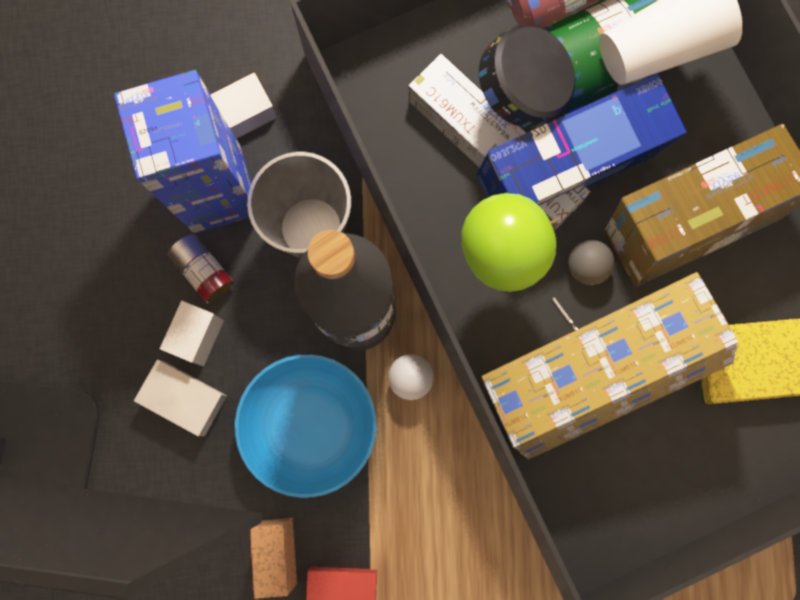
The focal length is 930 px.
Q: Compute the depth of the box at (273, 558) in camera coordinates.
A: About 0.809 m from the camera.
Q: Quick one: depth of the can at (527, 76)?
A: Its depth is about 0.802 m.
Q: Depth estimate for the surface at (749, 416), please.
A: Around 0.887 m.
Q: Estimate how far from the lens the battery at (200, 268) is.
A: 0.884 m, roughly.
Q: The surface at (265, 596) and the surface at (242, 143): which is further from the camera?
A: The surface at (242, 143) lies farther out.
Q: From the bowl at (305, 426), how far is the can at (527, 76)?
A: 0.384 m or so.
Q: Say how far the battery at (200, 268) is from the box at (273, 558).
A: Around 0.278 m.
